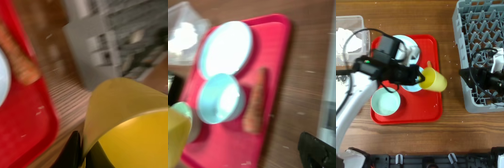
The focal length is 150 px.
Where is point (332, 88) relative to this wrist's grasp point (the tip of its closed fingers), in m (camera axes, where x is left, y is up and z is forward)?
(-0.099, 0.030, 0.082)

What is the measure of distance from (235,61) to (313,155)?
0.343 metres

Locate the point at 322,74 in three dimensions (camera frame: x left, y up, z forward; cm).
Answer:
(-12.3, 1.7, 28.6)

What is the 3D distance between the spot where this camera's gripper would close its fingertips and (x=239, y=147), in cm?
24.6

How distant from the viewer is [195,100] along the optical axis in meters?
0.442

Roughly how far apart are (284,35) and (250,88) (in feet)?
0.451

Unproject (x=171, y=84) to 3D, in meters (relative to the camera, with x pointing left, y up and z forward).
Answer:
(0.270, -0.001, 0.474)

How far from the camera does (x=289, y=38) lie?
34.4cm

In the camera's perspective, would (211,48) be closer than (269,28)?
No

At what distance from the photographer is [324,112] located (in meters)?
0.174

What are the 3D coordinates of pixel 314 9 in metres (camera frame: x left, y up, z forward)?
(-0.131, 0.158, 0.336)

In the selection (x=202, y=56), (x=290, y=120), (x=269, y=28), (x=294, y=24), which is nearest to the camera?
(x=290, y=120)

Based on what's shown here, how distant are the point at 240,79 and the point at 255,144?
155 mm

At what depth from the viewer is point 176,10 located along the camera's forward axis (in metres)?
0.520

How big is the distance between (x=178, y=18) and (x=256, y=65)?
16.40 inches

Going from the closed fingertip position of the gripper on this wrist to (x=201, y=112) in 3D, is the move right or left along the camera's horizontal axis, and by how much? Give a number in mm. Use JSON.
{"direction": "left", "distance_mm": 108}

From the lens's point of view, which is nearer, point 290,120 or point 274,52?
point 290,120

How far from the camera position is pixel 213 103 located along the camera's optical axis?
38.1 cm

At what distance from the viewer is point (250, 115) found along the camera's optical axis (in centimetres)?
29.2

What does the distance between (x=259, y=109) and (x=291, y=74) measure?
0.095 m

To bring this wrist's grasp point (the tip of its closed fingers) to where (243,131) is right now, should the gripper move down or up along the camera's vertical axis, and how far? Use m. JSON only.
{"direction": "down", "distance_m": 0.068}

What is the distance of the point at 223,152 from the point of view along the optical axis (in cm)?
33.3

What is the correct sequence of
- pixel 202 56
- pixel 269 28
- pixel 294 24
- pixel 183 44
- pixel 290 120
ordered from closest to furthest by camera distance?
pixel 290 120 < pixel 294 24 < pixel 269 28 < pixel 202 56 < pixel 183 44

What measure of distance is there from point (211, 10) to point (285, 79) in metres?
0.432

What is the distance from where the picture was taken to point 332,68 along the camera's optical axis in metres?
0.182

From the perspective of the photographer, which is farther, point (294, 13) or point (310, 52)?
point (294, 13)

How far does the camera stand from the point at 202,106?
359 mm
